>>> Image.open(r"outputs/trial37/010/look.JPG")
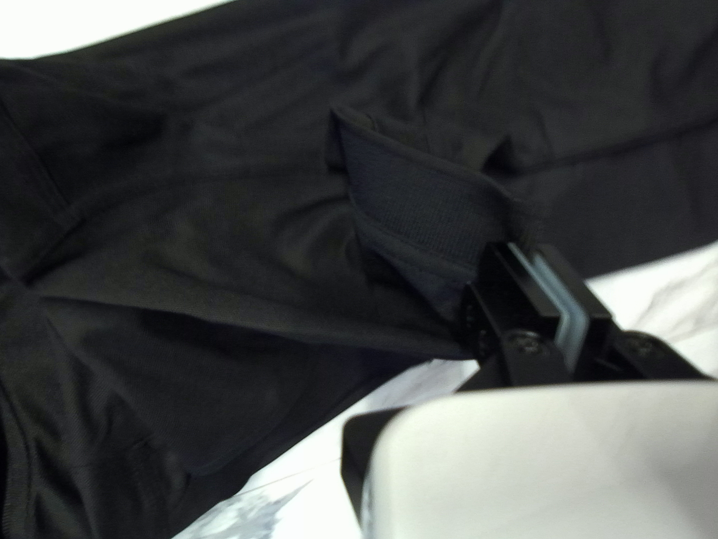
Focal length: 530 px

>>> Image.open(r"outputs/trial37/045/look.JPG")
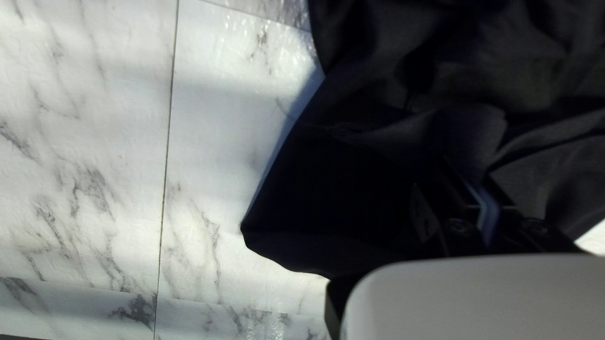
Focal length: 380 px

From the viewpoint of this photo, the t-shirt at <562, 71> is 7 in away.
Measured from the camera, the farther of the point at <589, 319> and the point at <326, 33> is the point at <326, 33>.
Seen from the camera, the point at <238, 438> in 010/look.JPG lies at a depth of 9 in.
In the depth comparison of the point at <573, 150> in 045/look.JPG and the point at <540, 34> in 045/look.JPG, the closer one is the point at <540, 34> in 045/look.JPG.
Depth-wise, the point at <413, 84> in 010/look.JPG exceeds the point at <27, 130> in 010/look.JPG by 4 in.
